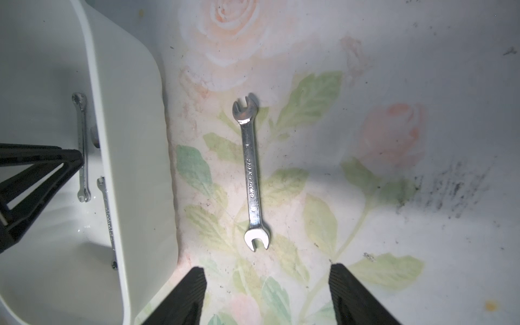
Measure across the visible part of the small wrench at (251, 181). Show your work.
True size: about 10.5 cm
Endpoints: (244, 108), (257, 238)
Size in pixels = sqrt((257 - 244)^2 + (238 - 108)^2) = 131 px
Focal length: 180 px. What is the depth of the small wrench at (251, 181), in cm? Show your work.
Depth = focal length * true size / size in pixels = 180 * 10.5 / 131 = 14.4 cm
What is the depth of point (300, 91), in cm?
13.9
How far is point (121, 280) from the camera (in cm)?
11.8
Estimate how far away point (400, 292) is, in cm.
14.0
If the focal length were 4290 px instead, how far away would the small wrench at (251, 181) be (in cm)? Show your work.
Depth = focal length * true size / size in pixels = 4290 * 10.5 / 131 = 343.9 cm
